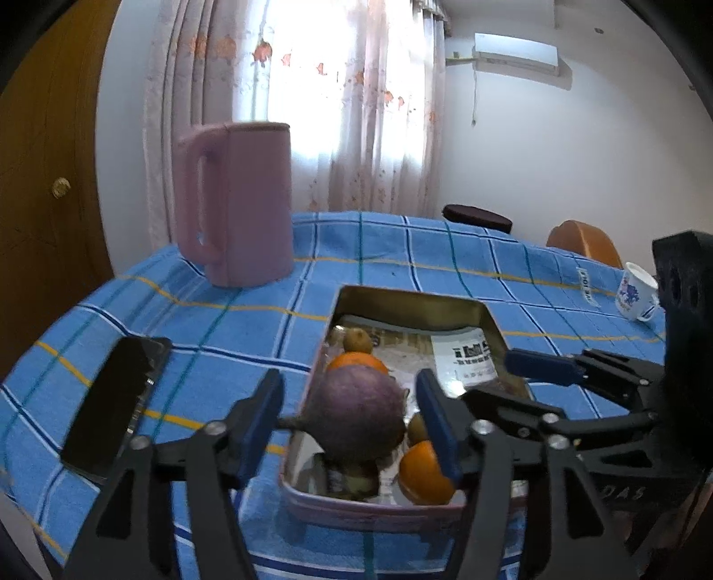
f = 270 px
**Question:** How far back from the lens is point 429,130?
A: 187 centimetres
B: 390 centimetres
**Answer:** A

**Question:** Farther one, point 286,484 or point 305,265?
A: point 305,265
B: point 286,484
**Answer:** A

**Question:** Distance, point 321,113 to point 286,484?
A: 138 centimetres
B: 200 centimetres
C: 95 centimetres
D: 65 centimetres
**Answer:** A

